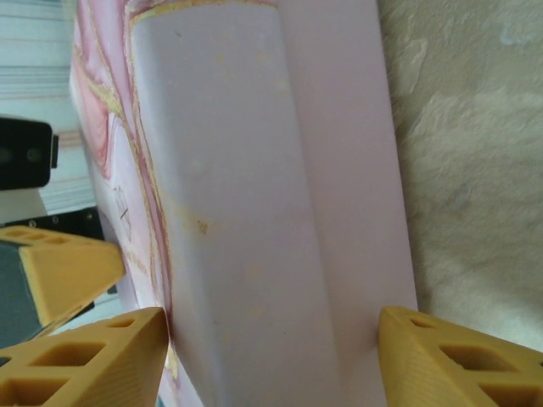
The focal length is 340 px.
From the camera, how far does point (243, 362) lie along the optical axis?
0.070m

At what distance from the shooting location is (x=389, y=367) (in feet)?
0.276

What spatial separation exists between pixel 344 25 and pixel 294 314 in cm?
7.0

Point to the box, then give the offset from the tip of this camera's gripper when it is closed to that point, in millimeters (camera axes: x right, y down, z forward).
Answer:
[254, 170], offset (-4, -40, -24)

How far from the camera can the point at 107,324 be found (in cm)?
7.9

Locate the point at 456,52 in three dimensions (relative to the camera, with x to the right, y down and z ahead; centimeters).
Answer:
(5.0, -3.9, 8.8)

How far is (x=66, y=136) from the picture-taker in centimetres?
57.0

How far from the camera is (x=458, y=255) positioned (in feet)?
0.329

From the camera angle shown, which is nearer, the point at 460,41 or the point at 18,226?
the point at 460,41

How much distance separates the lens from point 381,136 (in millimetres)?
92

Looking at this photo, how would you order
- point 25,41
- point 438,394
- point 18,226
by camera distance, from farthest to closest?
point 25,41
point 18,226
point 438,394

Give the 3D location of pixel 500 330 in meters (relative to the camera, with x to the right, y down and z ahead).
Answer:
(0.067, 0.037, 0.096)

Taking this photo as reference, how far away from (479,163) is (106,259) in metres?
0.151

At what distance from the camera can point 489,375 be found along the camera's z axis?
0.059m

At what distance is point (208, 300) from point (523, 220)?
3.17 inches

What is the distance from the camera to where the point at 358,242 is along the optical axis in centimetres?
8.7

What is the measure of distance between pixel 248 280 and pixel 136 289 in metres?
0.089

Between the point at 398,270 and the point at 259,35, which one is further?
the point at 398,270
